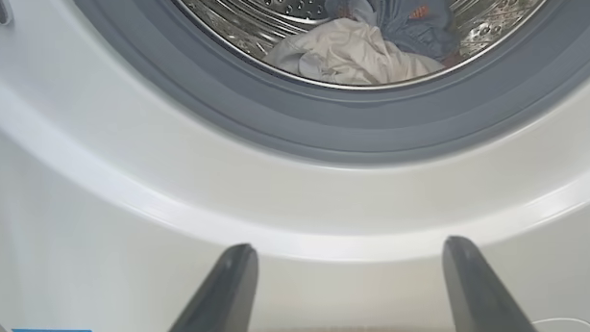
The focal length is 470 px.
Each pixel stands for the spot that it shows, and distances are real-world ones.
How far is it from the spot at x=581, y=151 over to the spot at x=3, y=191? A rough figure will do.
It's about 36 cm.

So how far away from us is the spot at x=357, y=262 in this picture? A rough figure will do.
Depth: 34 cm.

How far off is the spot at x=357, y=262 from the spot at x=412, y=73? A rough figure will do.
Best guess: 16 cm.

Estimate how far from the lens the spot at x=581, y=151 is. A rough figure will do.
Depth: 28 cm.

What's the range from the camera to the spot at x=412, y=73? A rough figure will do.
Somewhere near 39 cm.

Could you check which is nearer to the camera, the spot at x=3, y=191 or the spot at x=70, y=15?
That would be the spot at x=70, y=15.

